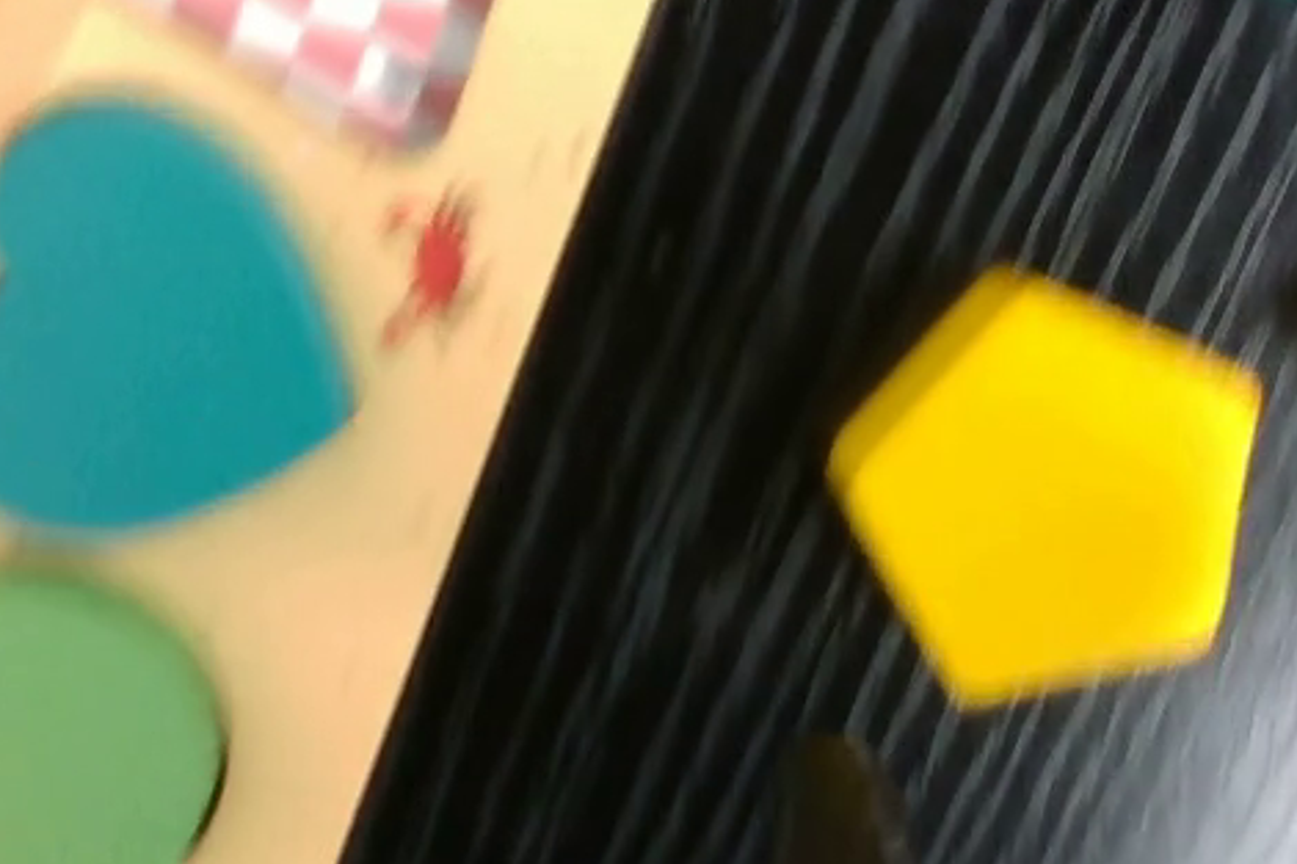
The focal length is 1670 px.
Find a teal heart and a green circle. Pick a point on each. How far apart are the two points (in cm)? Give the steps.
Teal heart: at (131, 324), depth ~ 14.3 cm
Green circle: at (15, 741), depth ~ 15.3 cm
Offset in the image plane ~ 4.0 cm
Depth offset = 15.3 - 14.3 = 1.0 cm
Total distance = sqrt(offset in the image plane**2 + depth offset**2) = sqrt(4.0**2 + 1.0**2) = 4.1 cm
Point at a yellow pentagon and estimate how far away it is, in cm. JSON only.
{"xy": [1061, 487], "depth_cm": 14.2}
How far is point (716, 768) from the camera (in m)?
0.165
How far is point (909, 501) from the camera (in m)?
0.144
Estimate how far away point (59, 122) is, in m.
0.140
